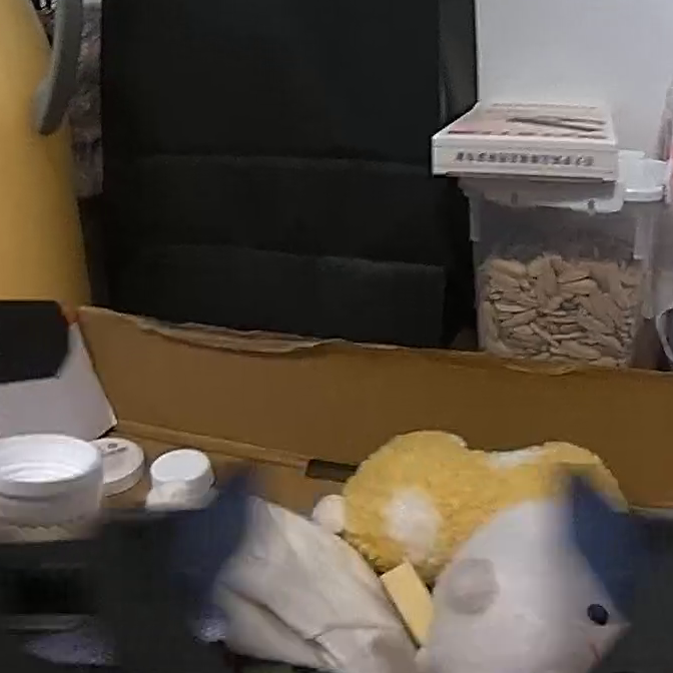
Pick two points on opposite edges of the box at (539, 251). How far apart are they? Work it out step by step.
Real size ≈ 10.5 cm
Edge pixels: (472, 246), (652, 261)
Apparent size = √((652 - 472)² + (261 - 246)²) = 181 px
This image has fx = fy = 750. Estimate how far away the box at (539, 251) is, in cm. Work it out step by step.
Depth = focal length · real size / apparent size = 750 · 10.5 / 181 = 43.5 cm
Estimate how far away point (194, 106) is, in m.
0.477
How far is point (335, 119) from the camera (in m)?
0.447
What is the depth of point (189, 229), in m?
0.501
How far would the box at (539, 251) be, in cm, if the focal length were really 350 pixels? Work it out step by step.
Depth = focal length · real size / apparent size = 350 · 10.5 / 181 = 20.3 cm
